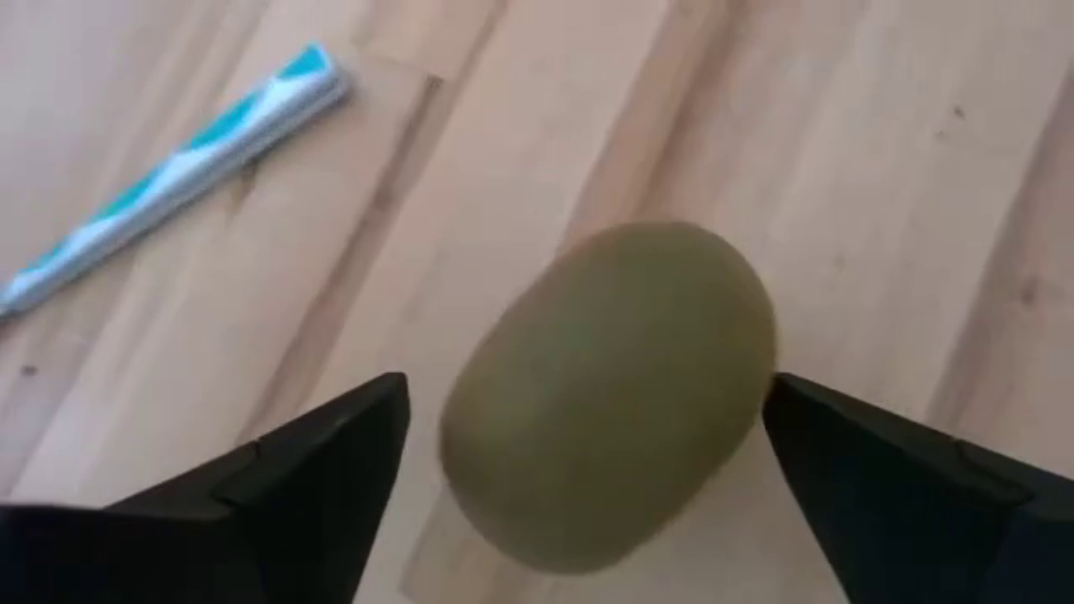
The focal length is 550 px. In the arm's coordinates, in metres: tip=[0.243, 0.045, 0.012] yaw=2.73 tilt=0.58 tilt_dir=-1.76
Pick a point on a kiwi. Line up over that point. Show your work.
Kiwi: at (606, 334)
Spot straight below the gripper: (591, 402)
Error right in the image ≈ 0.004 m
Error up in the image ≈ 0.009 m
Image right, in the arm's axes = (cos(yaw), sin(yaw)) = (cos(2.73), sin(2.73)) = (-0.916, 0.400)
Image up, in the arm's axes = (-sin(yaw), cos(yaw)) = (-0.400, -0.916)
Move = error right × image right + error up × image up = 0.004 × (-0.916, 0.400) + 0.009 × (-0.400, -0.916) = (-0.007, -0.007) m
Goal = tip + move = (0.243, 0.045) + (-0.007, -0.007) = (0.236, 0.038) m
Length of the move = √((-0.007)² + (-0.007)²) = 0.010 m
Lined up before moving (within 0.02 m)? 0.010 < 0.02, so yes
